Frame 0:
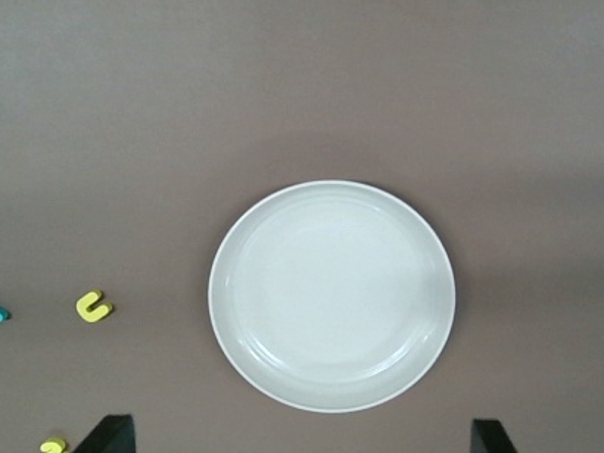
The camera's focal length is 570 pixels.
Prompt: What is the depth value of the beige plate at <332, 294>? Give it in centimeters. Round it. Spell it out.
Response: Forty-eight centimetres

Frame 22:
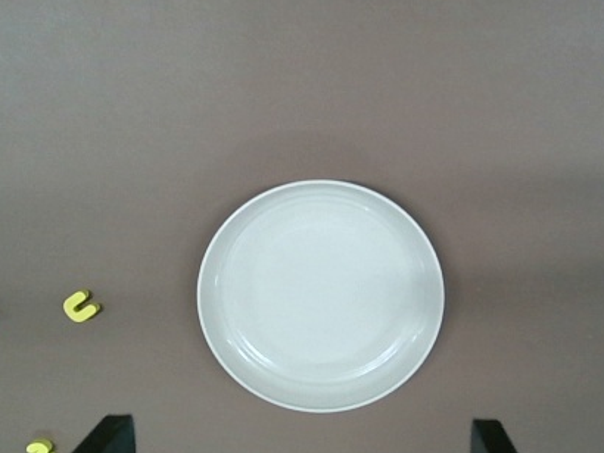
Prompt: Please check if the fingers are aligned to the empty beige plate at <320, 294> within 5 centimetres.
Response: Yes

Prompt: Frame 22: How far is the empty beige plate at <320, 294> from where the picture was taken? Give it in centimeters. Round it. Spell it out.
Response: Forty-eight centimetres

